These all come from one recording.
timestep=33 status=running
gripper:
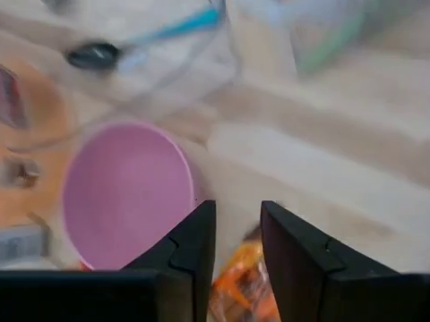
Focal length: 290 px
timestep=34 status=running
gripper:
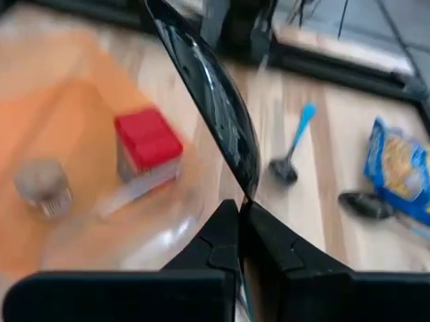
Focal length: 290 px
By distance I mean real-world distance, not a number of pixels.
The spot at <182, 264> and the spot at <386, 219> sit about 0.399 meters from each other.
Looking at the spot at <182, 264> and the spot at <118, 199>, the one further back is the spot at <118, 199>.
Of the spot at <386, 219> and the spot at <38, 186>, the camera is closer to the spot at <38, 186>.
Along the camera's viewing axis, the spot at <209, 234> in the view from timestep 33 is 0.080 meters out.
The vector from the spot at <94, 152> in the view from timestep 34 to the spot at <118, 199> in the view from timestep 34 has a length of 0.070 meters.
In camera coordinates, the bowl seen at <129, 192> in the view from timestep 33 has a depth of 0.335 meters.
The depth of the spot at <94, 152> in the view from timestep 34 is 0.339 meters.
